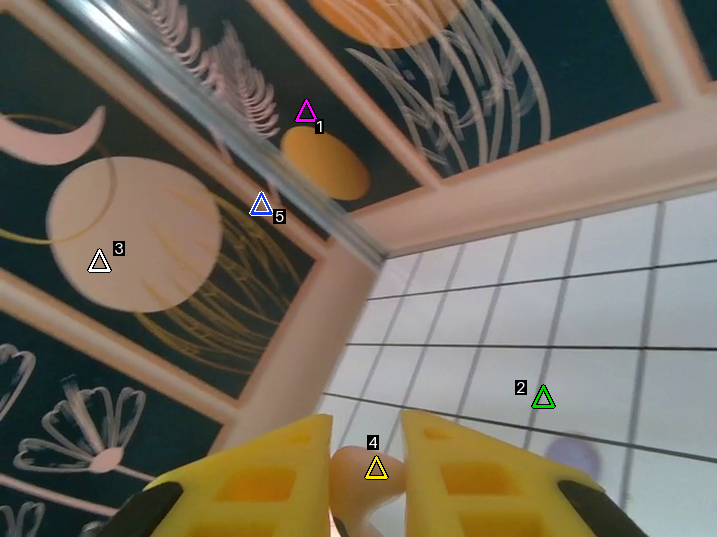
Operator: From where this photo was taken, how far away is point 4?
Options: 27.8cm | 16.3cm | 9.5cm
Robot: 9.5cm
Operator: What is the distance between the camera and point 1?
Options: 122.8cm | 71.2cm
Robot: 71.2cm
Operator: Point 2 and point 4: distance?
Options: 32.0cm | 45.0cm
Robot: 45.0cm
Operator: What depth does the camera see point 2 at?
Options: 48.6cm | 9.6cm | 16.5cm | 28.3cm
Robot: 48.6cm
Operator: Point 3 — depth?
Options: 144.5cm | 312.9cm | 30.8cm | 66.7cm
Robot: 66.7cm
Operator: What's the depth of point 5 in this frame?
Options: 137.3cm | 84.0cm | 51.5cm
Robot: 84.0cm
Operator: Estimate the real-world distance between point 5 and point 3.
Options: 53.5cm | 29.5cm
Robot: 29.5cm
